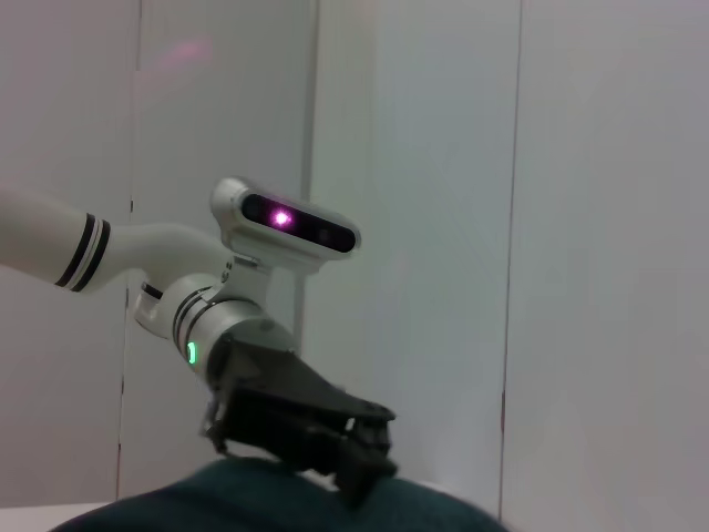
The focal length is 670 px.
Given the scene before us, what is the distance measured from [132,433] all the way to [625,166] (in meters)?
1.13

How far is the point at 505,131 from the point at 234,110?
802mm

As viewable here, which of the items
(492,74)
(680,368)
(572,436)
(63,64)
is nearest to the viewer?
(680,368)

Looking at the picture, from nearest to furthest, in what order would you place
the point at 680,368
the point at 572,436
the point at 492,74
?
the point at 680,368, the point at 572,436, the point at 492,74

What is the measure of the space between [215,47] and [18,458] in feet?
2.99

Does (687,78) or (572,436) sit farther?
(572,436)

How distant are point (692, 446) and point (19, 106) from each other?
129.2cm

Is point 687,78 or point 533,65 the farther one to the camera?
point 533,65

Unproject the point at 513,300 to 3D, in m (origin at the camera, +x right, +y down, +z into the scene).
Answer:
(0.165, 0.034, 0.730)

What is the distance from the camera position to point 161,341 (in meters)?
1.38

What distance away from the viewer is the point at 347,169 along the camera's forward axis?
1204 millimetres

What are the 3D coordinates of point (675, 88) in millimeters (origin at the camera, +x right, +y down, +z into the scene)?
(250, -145, 540)

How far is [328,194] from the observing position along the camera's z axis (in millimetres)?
1302

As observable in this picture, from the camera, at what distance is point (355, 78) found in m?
1.19

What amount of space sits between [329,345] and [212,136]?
50.6 cm

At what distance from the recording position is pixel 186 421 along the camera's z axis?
140.1cm

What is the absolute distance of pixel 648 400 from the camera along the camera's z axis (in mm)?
552

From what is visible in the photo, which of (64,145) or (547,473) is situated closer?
(547,473)

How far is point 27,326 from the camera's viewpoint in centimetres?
132.3

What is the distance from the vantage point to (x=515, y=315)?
72.4 cm

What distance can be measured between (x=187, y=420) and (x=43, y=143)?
0.62 meters

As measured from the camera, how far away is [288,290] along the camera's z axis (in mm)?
1432

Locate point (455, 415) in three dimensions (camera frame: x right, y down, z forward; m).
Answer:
(0.116, 0.181, 0.833)
